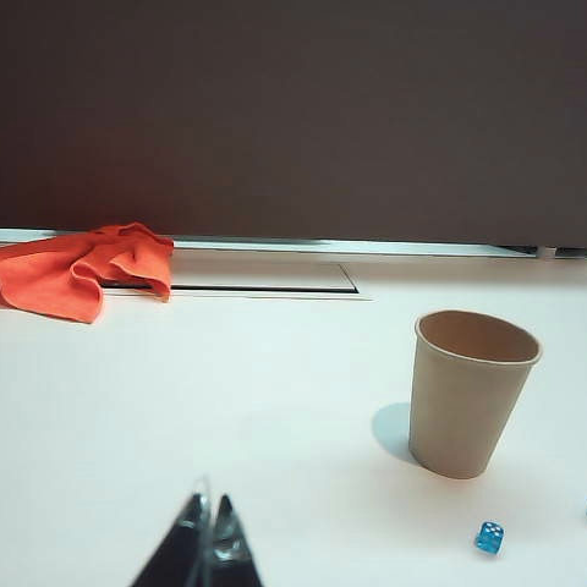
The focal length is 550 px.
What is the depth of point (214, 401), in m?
0.424
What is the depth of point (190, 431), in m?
0.389
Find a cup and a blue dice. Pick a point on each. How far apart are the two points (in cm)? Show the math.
Cup: at (465, 382), depth ≈ 33.1 cm
Blue dice: at (489, 537), depth ≈ 30.9 cm
Difference across the image ≈ 8.3 cm
Depth difference = 33.1 - 30.9 = 2.2 cm
Distance = sqrt(difference across the image^2 + depth difference^2) = sqrt(8.3^2 + 2.2^2) = 8.6 cm
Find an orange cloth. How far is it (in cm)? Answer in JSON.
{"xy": [51, 275], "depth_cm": 58.3}
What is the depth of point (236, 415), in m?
0.410
